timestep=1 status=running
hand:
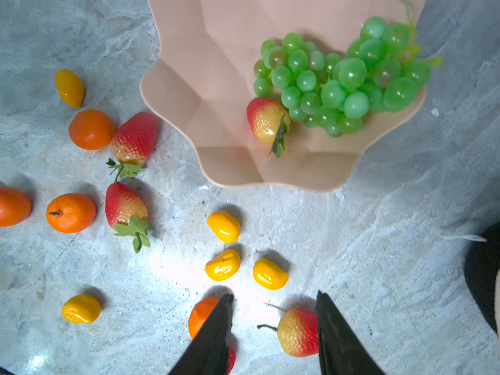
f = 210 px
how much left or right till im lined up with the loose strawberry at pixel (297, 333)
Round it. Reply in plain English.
Maybe 1 inch to the right.
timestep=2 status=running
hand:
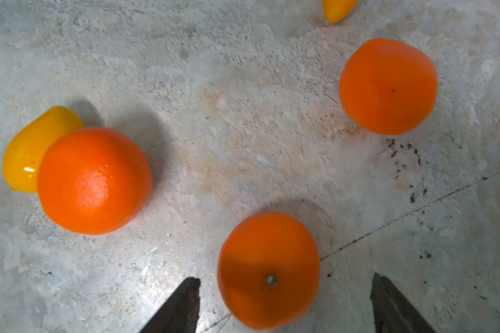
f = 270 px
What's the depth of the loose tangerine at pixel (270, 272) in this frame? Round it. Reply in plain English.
It's roughly 4 inches from the lens.
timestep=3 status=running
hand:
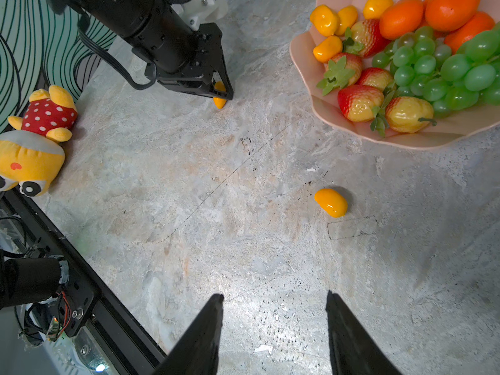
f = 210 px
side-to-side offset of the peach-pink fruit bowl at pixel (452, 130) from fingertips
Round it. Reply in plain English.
Around 7 inches to the right.
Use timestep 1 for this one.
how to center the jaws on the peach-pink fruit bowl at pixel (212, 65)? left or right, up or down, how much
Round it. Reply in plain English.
3 inches to the left and 4 inches up.
